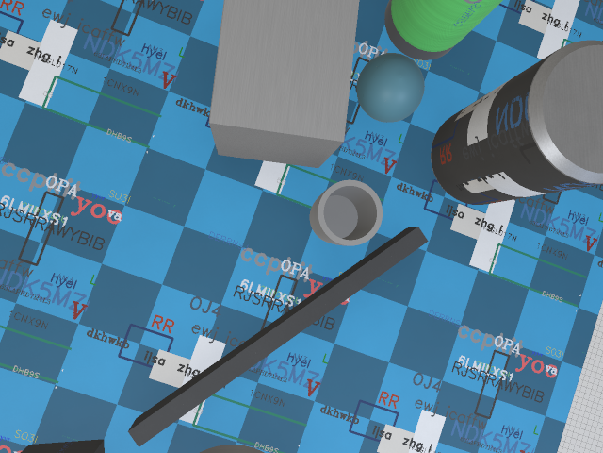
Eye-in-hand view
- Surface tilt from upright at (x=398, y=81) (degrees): 81
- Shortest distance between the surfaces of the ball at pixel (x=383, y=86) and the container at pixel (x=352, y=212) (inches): 1.9
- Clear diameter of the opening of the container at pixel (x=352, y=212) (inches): 1.2
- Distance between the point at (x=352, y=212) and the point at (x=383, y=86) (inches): 3.2
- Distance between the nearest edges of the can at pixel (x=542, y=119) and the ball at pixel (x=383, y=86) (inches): 0.9
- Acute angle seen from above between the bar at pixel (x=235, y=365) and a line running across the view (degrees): 34
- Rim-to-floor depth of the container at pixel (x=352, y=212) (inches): 1.7
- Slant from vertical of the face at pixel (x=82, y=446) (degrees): 0
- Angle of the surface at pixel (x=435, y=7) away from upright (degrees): 0
